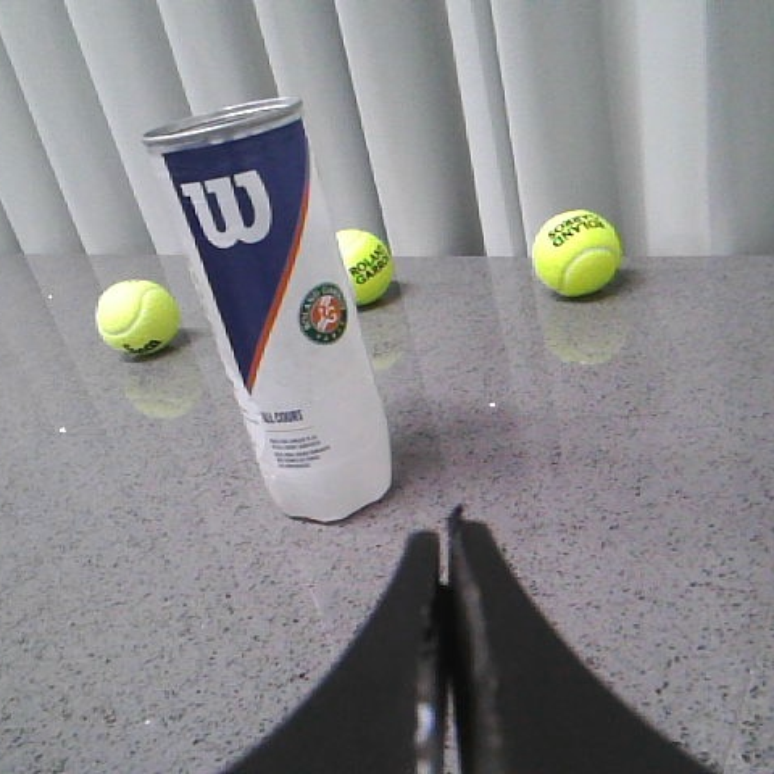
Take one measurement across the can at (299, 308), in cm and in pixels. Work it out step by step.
Actual size ≈ 6.6 cm
Endpoints: (215, 332), (352, 294)
Size in pixels = √((352 − 215)² + (332 − 294)²) = 142 px
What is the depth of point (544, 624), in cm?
8.6
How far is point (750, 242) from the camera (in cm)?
65.6
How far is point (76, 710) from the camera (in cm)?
34.1
